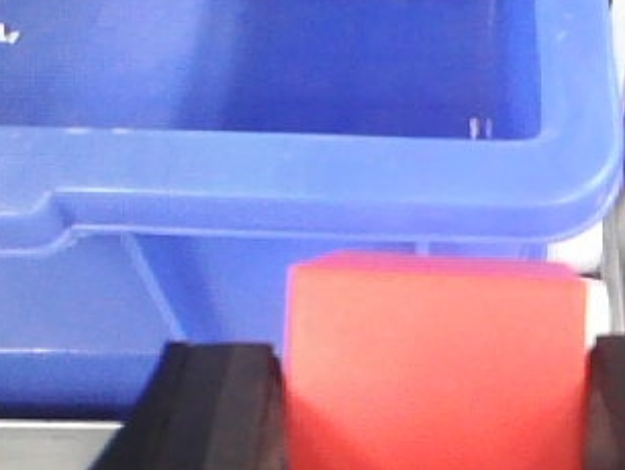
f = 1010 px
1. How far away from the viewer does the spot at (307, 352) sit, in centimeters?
10.9 cm
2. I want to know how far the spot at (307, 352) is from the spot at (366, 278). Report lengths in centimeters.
1.0 cm
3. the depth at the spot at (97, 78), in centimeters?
44.8 cm
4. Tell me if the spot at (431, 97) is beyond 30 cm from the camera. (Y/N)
Y
